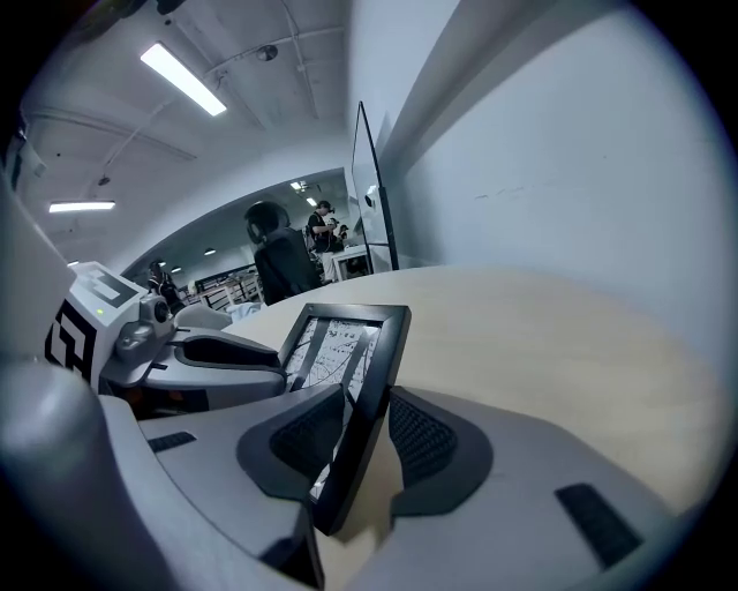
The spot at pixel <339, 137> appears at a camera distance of 2470 mm.
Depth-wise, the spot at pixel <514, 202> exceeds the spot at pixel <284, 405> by 358 mm.
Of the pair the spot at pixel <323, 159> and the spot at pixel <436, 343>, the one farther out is the spot at pixel <323, 159>.
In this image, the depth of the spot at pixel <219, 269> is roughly 3840 mm.
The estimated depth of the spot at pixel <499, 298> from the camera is 312 mm.
